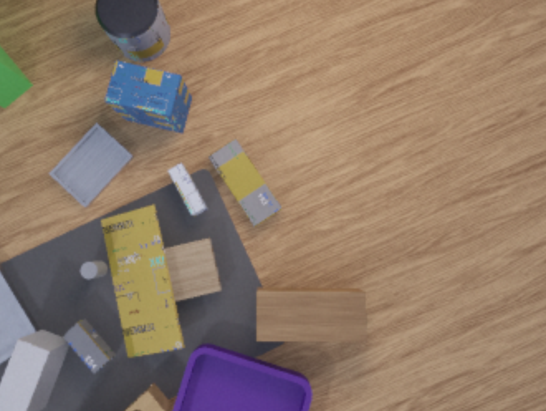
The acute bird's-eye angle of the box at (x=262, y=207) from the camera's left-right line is 56 degrees.
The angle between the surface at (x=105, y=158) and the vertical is 90 degrees.
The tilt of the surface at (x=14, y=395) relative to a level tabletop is 0 degrees.
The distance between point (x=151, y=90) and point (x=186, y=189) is 5.3 inches.
